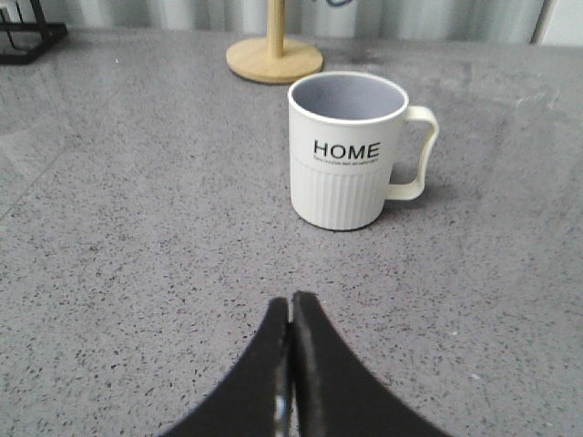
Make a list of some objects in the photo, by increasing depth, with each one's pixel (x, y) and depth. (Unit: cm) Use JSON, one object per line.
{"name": "white mug", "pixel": [344, 127], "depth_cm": 28.3}
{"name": "wooden stand", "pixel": [275, 58], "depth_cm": 57.9}
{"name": "black metal rack", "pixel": [51, 34], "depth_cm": 62.6}

